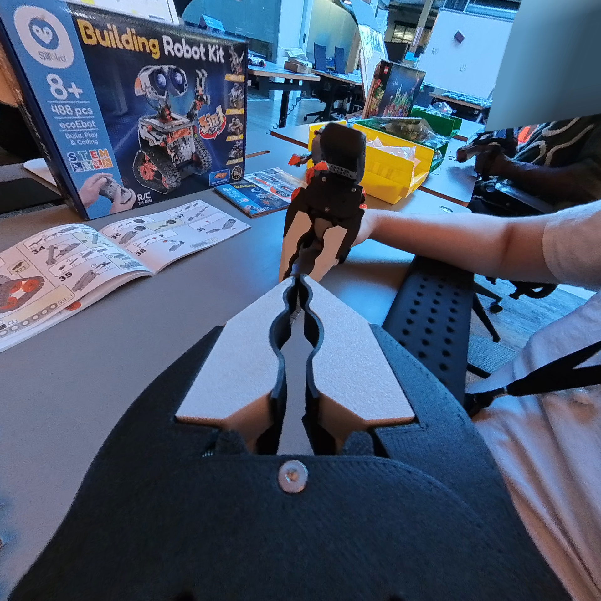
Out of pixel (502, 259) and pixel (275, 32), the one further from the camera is pixel (275, 32).
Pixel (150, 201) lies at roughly 43 cm from the camera.
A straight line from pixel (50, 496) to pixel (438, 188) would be 101 cm long.
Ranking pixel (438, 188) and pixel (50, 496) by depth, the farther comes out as pixel (438, 188).
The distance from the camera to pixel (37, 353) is 23 cm.
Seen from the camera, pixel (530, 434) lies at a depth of 24 cm.
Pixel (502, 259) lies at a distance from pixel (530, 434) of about 26 cm.
